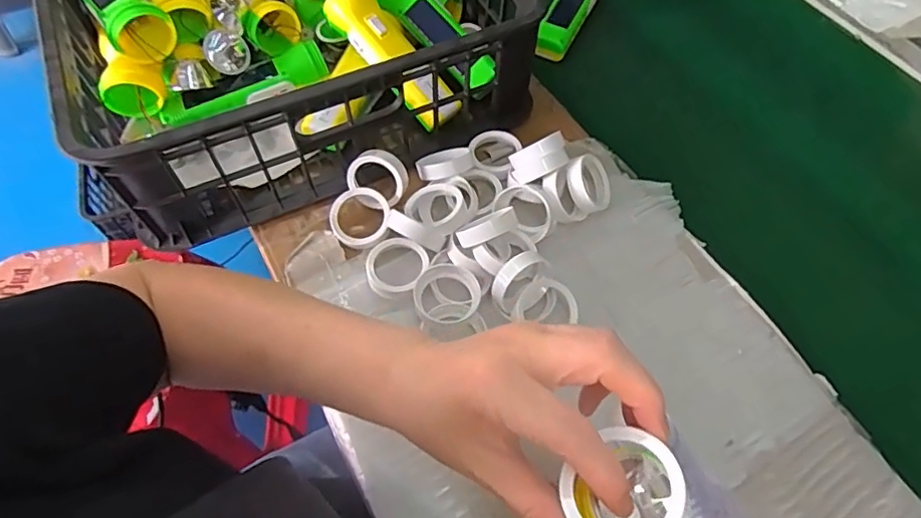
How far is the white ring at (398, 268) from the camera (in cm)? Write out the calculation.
Opposite edges: (364, 264), (430, 264)
Actual size ≈ 5.5 cm
Size in the image = 430 − 364 = 66 px
Focal length ≈ 580 px
Depth = focal length × actual size / size in the image = 580 × 5.5 / 66 = 48.3 cm
